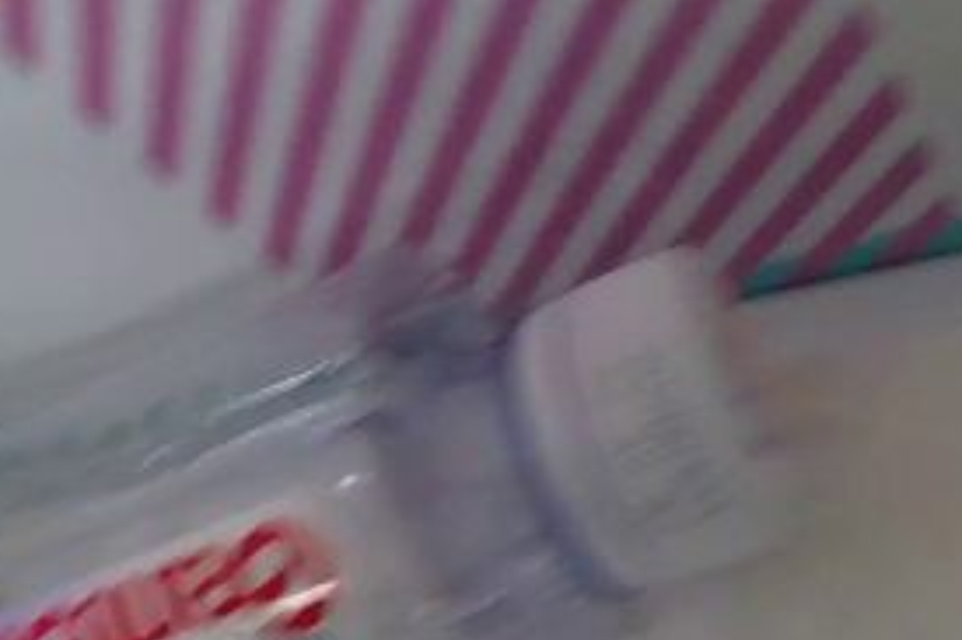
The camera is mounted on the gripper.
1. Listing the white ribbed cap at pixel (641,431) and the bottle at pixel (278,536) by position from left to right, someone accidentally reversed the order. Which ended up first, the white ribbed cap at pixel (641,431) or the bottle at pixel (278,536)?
The white ribbed cap
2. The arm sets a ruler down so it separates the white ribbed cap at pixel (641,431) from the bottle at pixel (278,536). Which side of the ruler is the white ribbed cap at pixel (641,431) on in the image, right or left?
Right
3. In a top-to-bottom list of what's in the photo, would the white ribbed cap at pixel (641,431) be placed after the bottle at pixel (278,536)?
No
